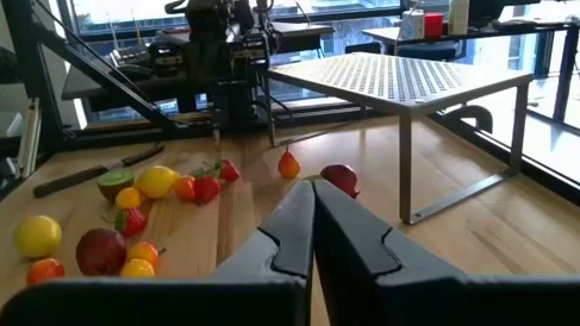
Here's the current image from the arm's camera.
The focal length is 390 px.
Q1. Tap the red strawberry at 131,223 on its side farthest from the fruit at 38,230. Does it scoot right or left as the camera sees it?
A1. Left

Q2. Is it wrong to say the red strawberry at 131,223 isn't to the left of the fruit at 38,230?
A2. No

